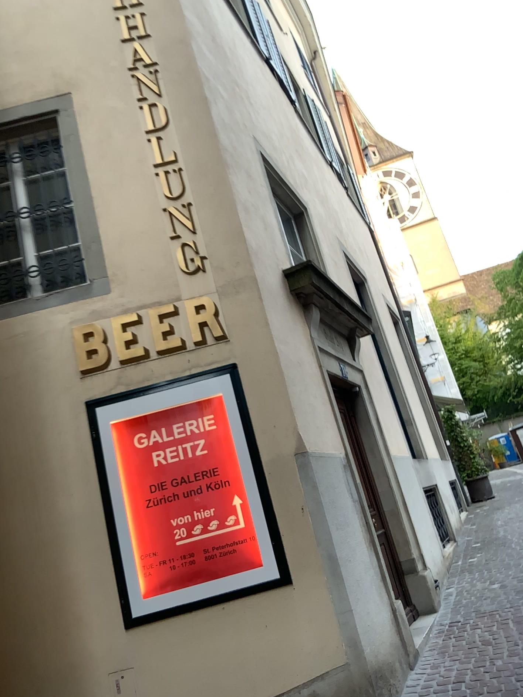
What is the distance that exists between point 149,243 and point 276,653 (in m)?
2.86

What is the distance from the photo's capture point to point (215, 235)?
4.36 metres

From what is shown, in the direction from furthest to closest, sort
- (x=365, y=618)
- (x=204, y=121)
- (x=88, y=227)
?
1. (x=204, y=121)
2. (x=88, y=227)
3. (x=365, y=618)

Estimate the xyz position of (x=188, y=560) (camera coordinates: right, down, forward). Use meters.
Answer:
(-0.47, 1.35, 3.81)

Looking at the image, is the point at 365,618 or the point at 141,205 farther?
the point at 141,205

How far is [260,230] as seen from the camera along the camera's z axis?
4.90 m

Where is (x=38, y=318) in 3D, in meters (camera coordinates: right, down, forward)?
(-1.58, -0.21, 4.22)

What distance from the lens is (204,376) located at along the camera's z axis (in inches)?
160

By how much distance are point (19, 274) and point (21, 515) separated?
175 cm

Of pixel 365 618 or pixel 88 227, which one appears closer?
pixel 365 618

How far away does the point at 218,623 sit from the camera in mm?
3622

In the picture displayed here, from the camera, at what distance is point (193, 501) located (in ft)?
12.8

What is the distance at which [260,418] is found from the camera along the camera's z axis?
13.0ft

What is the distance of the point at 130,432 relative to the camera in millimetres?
4034

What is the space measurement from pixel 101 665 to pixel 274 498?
141cm

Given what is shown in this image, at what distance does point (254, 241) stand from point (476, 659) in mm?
3432

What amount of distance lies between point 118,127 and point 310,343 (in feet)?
7.53

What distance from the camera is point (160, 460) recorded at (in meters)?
4.00

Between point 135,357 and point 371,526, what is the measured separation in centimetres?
232

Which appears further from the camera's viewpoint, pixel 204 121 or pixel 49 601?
pixel 204 121

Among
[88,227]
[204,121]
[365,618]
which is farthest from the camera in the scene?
[204,121]

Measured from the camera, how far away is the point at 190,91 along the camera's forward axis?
4.88m

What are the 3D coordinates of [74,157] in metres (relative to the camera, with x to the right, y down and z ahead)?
(-1.44, -1.47, 4.58)
